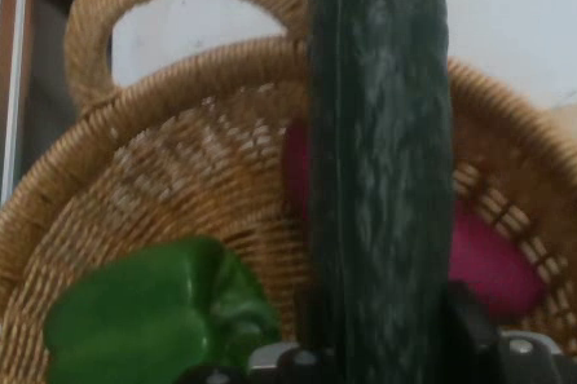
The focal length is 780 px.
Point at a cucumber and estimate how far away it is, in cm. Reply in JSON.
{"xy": [377, 149], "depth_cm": 16.5}
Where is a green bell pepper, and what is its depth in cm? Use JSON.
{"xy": [150, 330], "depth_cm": 27.5}
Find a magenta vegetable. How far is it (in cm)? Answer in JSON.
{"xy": [493, 259], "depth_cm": 27.2}
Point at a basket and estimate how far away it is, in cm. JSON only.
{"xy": [150, 162], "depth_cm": 33.9}
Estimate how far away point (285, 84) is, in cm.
31.1
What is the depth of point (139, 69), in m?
0.435
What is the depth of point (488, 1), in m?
0.341
